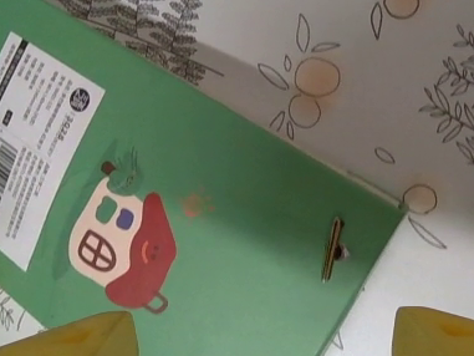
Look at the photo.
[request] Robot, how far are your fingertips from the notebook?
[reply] approx. 1.9 in
